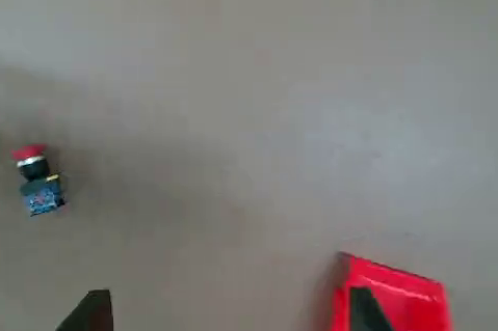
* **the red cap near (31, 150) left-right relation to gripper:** Left.
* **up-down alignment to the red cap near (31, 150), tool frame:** Up 2 centimetres.
